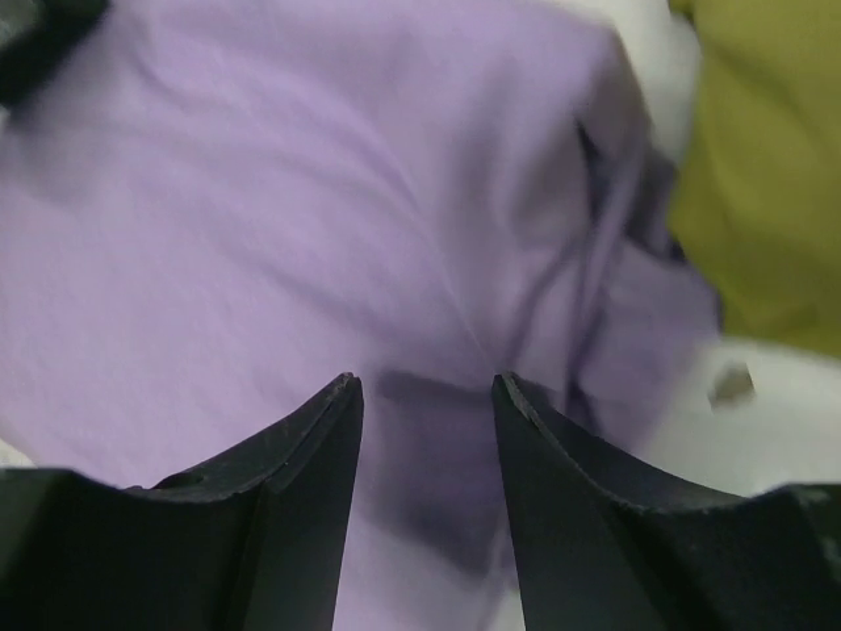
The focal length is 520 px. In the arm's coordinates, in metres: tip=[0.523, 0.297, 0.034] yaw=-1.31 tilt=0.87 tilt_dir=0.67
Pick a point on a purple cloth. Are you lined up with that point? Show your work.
Purple cloth: at (264, 197)
Where the gripper would land, going straight down: (434, 381)
Error right in the picture ≈ -0.063 m
Error up in the picture ≈ 0.057 m
Picture right, in the arm's axes = (cos(yaw), sin(yaw)) = (cos(-1.31), sin(-1.31)) = (0.258, -0.966)
Picture up, in the arm's axes = (-sin(yaw), cos(yaw)) = (0.966, 0.258)
Move = error right × picture right + error up × picture up = -0.063 × (0.258, -0.966) + 0.057 × (0.966, 0.258) = (0.039, 0.076) m
New position = tip + move = (0.523, 0.297) + (0.039, 0.076) = (0.562, 0.373) m
Length of the move = √(0.039² + 0.076²) = 0.085 m
Lined up (within 0.02 m)? 0.085 ≥ 0.02, so no
